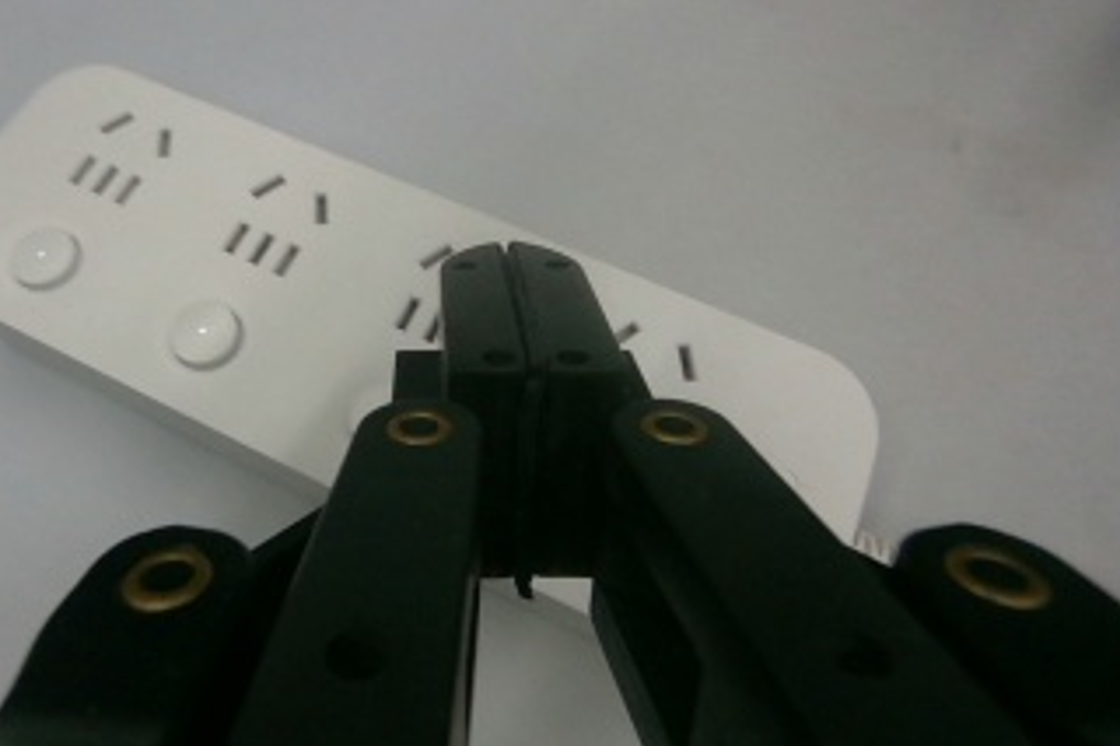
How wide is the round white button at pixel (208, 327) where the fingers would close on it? 1.4 cm
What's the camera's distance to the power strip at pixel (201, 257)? 16.6 cm
